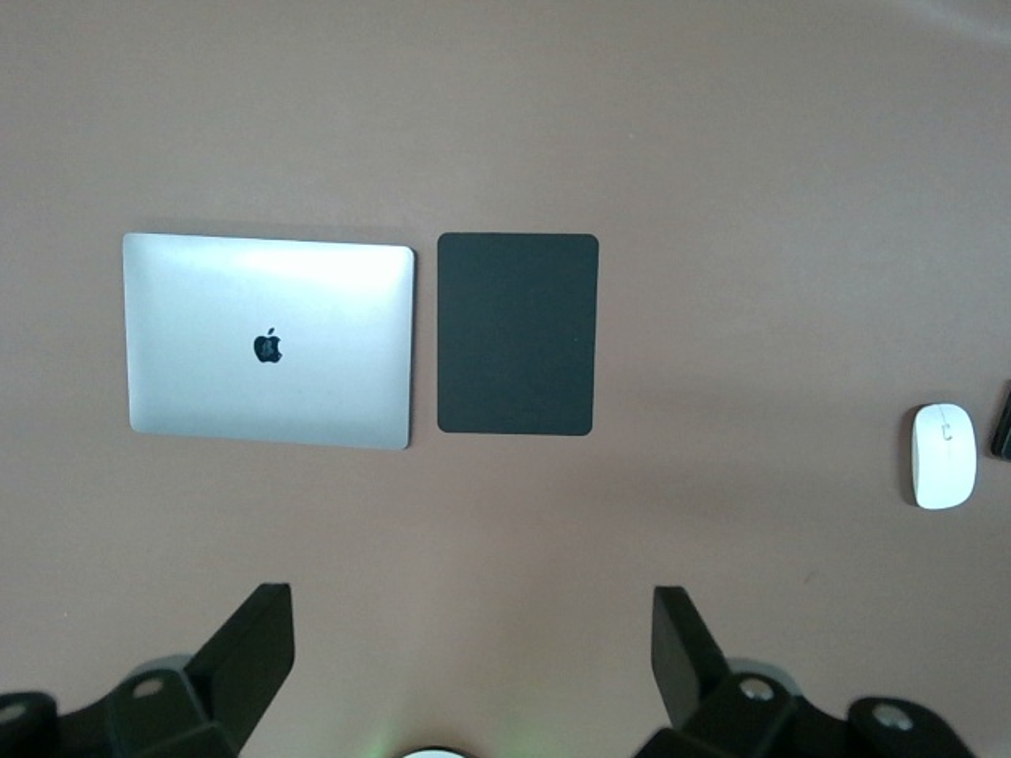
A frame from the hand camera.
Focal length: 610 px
Going by the picture, should the mouse located at column 942, row 427 be shifted right or left to make it more off-centre? -> right
To look directly at the mouse located at column 942, row 427, should a person facing the camera head-on turn right or left? -> left
Would making a life-size cutout of the mouse located at column 942, row 427 as large as the silver laptop located at column 275, row 340 really is require scaling it up? -> yes
In a largest-first ranking, would it be wrong to place the silver laptop located at column 275, row 340 behind the mouse located at column 942, row 427? -> yes
